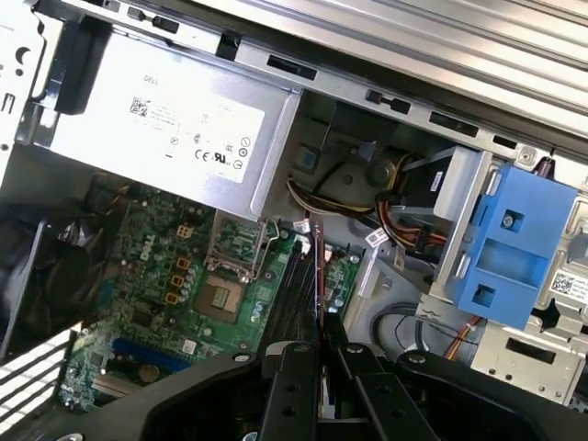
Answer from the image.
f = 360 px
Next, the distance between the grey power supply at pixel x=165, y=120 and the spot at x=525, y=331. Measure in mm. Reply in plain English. approx 240 mm
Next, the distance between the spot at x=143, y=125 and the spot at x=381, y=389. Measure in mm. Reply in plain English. approx 187 mm
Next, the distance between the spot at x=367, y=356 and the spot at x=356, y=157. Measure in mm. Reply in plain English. approx 267 mm
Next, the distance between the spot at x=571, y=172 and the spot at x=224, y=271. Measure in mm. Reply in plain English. approx 282 mm
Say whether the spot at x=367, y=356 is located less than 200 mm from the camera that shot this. yes
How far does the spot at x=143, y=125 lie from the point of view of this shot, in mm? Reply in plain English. 208 mm, roughly.
